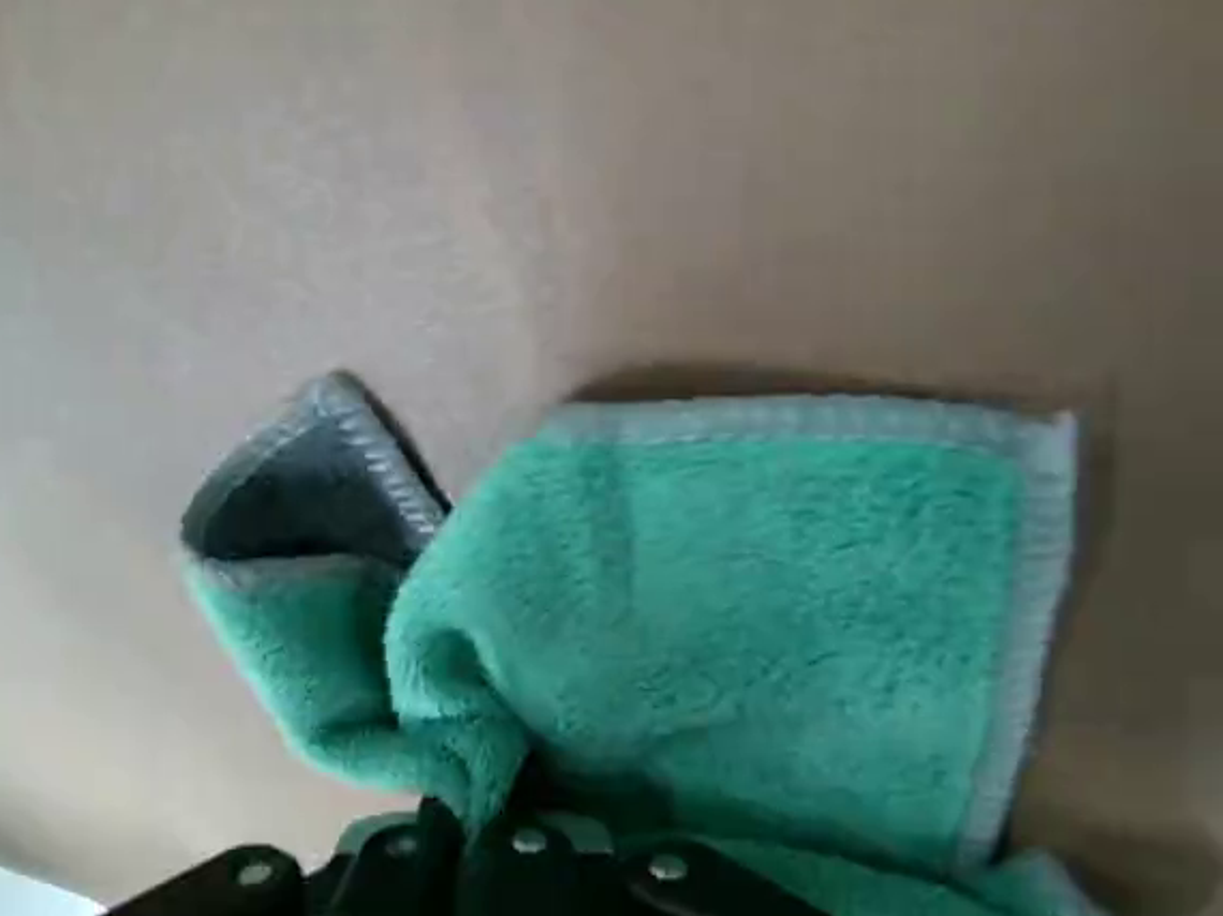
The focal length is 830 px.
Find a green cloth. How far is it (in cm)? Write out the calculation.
Location: (754, 623)
Edges: (238, 666), (1038, 695)
Size in the image = √((1038 − 238)² + (695 − 666)²) = 801 px
Actual size ≈ 11.4 cm
Distance from the camera = focal length × actual size / size in the image = 830 × 11.4 / 801 = 11.8 cm
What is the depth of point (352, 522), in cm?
13.3
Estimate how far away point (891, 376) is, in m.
0.098
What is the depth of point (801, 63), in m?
0.085
